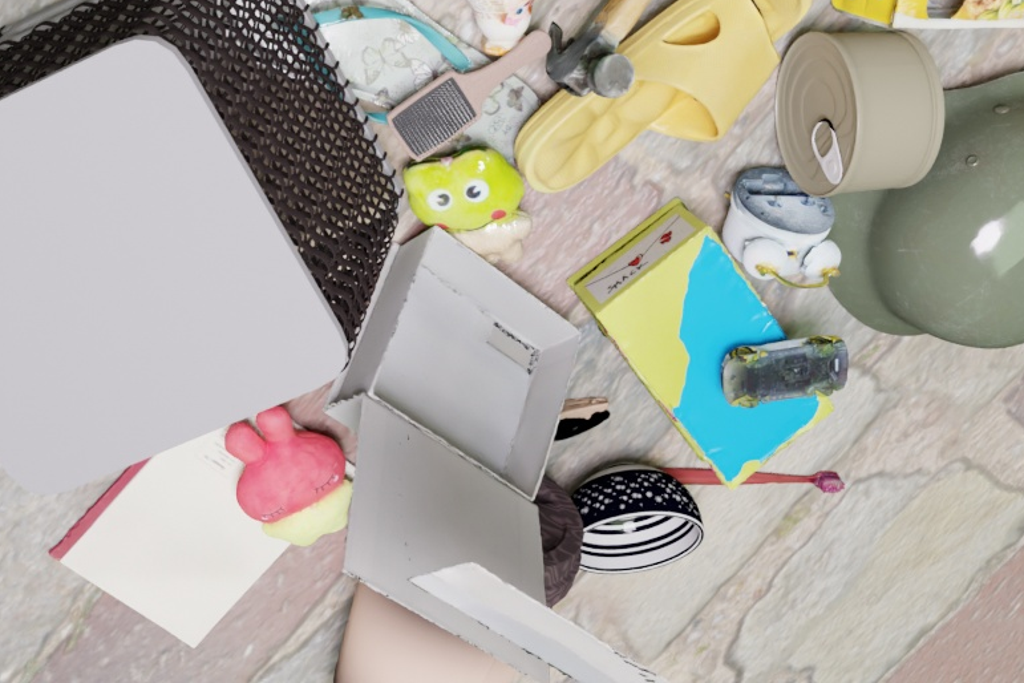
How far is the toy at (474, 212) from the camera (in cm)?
94.4
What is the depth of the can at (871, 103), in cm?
94.7
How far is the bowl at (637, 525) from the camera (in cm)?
104.1
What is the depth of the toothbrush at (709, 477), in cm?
109.5
